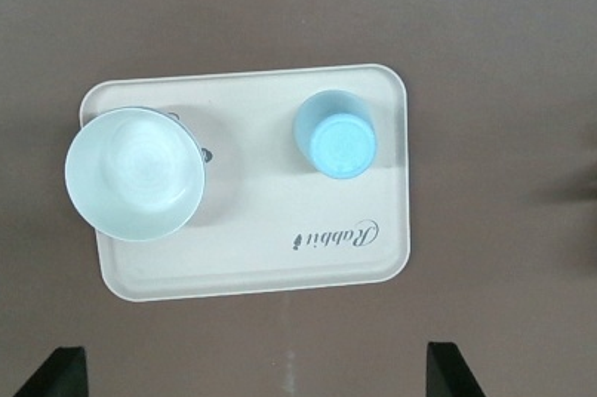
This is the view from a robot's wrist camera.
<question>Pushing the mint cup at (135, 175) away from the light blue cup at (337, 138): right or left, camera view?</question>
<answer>left</answer>
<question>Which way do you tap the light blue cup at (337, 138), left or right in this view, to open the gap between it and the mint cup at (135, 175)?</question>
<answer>right</answer>
